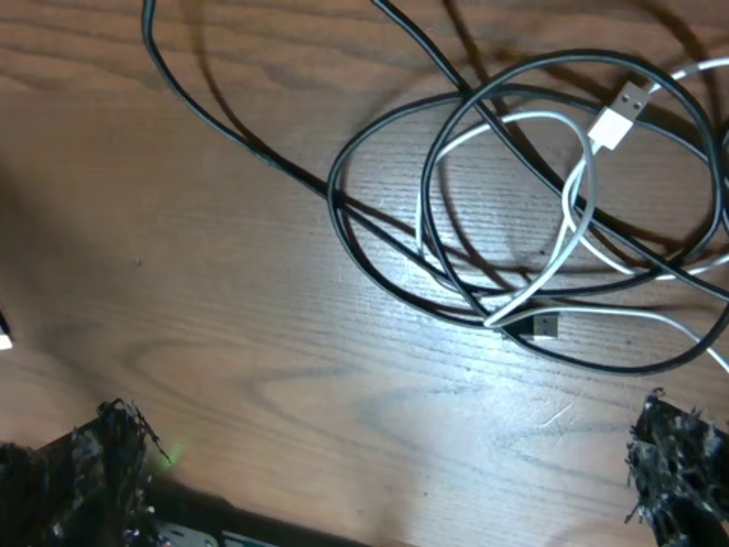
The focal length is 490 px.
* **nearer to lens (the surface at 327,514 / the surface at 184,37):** surface at 184,37
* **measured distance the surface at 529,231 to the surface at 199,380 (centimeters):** 28.0
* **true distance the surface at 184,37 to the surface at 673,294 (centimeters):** 28.6
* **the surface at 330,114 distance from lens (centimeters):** 25.6
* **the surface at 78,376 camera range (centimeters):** 44.7
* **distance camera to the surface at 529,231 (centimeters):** 25.2
